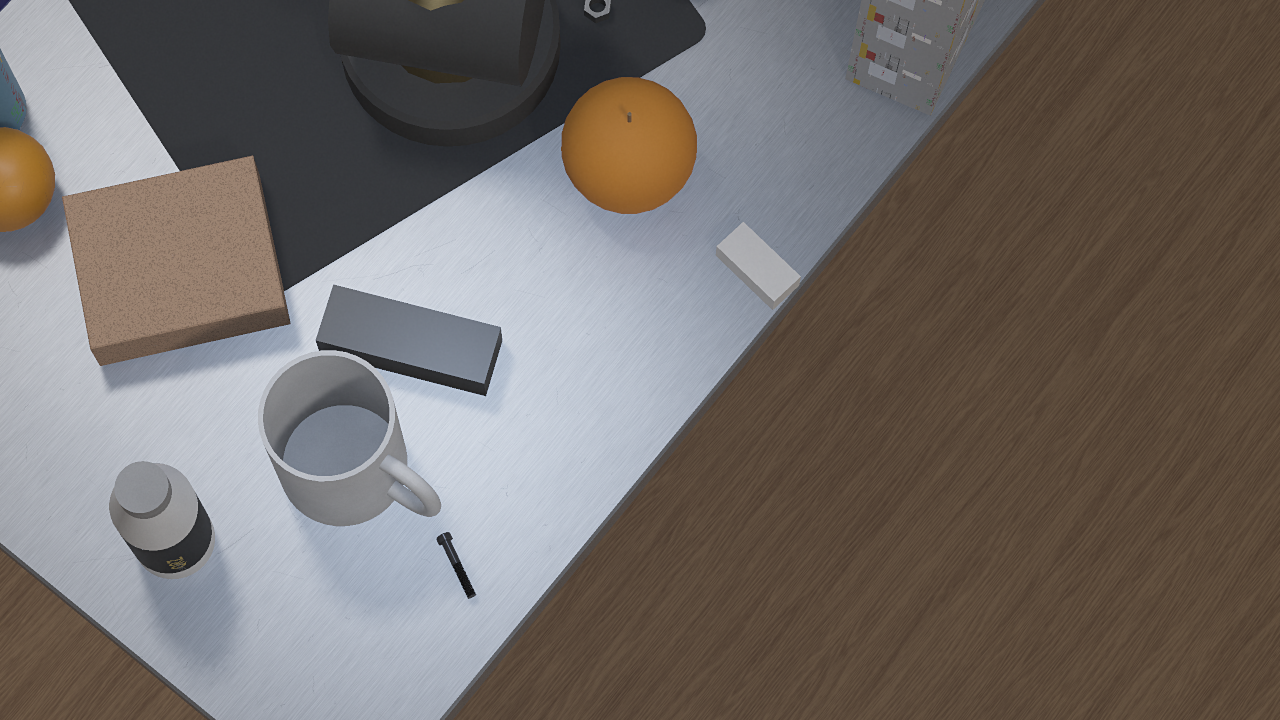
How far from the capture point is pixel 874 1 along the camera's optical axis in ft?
5.171

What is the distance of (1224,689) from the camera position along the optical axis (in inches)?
97.83

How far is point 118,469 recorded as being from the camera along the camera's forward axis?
1.607 meters

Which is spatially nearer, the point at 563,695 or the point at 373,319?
the point at 373,319

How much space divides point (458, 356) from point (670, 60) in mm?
246

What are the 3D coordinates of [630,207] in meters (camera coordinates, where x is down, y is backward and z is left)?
(-0.093, -1.620, 0.006)

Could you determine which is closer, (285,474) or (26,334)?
(285,474)

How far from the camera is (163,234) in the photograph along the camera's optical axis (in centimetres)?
161.6

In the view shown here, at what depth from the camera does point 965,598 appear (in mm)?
2509

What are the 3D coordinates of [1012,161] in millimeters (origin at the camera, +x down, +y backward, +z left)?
(-197, -2647, -371)

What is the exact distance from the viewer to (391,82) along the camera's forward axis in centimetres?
164.8

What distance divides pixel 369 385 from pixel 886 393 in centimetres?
108.8

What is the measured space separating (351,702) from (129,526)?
17.2 cm

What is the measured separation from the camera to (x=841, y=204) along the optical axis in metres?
1.665

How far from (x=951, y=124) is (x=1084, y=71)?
148 mm

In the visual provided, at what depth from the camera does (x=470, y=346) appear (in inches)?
63.24

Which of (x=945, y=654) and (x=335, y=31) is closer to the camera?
(x=335, y=31)
